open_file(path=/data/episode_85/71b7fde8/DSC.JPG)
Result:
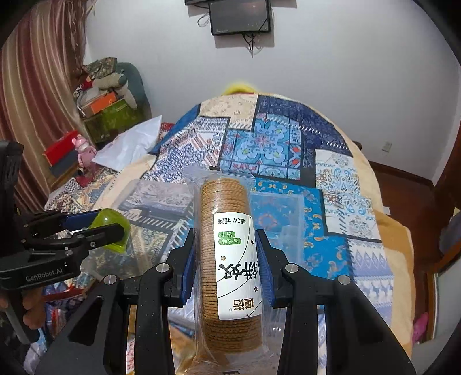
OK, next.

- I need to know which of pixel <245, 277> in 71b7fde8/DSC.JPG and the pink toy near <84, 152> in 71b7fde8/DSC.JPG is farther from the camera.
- the pink toy near <84, 152> in 71b7fde8/DSC.JPG
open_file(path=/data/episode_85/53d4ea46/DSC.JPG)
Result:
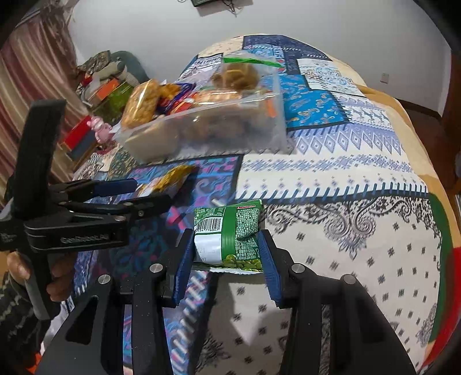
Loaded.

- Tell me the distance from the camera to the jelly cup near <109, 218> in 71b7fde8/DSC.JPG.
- approx. 15.6 centimeters
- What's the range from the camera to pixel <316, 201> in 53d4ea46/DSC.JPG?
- approx. 14.7 centimeters
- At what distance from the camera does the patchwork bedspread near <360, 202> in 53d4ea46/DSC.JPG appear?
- approx. 12.6 centimeters
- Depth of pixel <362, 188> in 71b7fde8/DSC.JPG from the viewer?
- approx. 32.8 centimeters
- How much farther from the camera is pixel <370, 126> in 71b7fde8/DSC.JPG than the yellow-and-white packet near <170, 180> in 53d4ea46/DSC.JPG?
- 79.8 centimeters
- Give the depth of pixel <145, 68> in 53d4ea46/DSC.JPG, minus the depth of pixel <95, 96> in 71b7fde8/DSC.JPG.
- 24.0 centimeters
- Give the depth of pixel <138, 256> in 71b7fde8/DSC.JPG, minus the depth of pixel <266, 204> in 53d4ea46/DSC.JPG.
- 7.9 centimeters
